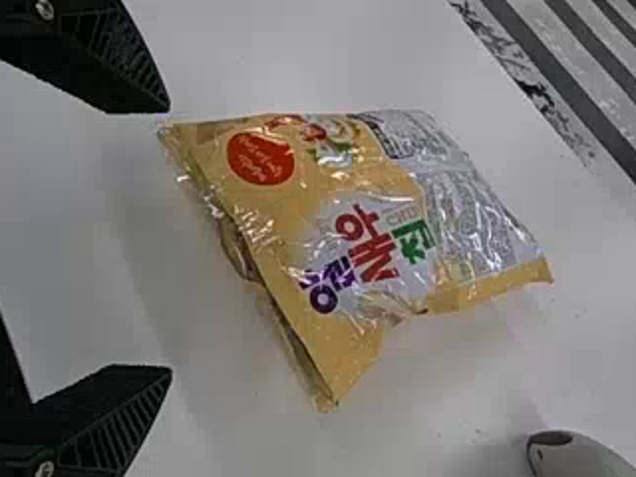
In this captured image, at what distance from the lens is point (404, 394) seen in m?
0.28

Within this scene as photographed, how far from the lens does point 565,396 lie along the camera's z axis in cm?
33.2

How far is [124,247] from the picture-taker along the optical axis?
256 mm

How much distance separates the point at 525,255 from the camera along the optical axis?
1.012ft

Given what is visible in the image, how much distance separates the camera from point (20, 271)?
0.748 feet

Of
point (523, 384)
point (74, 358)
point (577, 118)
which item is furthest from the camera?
point (577, 118)

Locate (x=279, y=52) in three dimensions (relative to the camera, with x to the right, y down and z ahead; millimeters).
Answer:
(-36, -173, 400)

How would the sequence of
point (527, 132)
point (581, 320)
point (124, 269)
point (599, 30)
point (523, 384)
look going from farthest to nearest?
1. point (599, 30)
2. point (527, 132)
3. point (581, 320)
4. point (523, 384)
5. point (124, 269)

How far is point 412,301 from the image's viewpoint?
0.819ft

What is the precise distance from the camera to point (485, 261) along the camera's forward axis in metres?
0.28

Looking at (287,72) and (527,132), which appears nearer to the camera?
(287,72)

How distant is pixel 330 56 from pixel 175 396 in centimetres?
34.4

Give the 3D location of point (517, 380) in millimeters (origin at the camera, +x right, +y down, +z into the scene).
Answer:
(151, 108, 321)

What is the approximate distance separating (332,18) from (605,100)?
2.95 metres

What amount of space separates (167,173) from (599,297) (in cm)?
40.7

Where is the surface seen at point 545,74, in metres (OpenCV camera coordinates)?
(1.351, -0.975, 2.501)

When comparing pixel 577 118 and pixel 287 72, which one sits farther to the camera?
pixel 577 118

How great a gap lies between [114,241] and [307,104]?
8.06 inches

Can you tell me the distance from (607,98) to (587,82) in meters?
0.17

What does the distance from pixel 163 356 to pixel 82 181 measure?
0.12 m

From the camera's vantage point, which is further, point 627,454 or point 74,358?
point 627,454

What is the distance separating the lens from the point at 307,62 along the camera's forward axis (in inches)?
16.10

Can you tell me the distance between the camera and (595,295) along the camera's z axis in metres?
0.41
